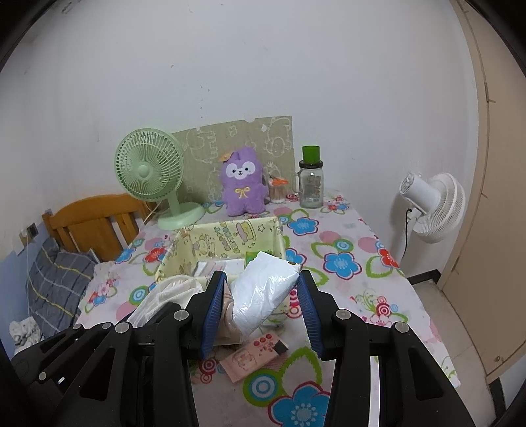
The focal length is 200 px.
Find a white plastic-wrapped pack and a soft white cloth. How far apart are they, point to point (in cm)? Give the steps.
White plastic-wrapped pack: pixel (269, 278), depth ~ 11.5 cm
Soft white cloth: pixel (148, 307), depth ~ 10.7 cm
Gap across the image ~ 8.0 cm
Depth gap = 11.5 - 10.7 = 0.8 cm
Distance = sqrt(gap across the image**2 + depth gap**2) = sqrt(8.0**2 + 0.8**2) = 8.0 cm
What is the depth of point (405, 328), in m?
0.060
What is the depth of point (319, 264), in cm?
39.2
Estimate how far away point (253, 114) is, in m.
0.598
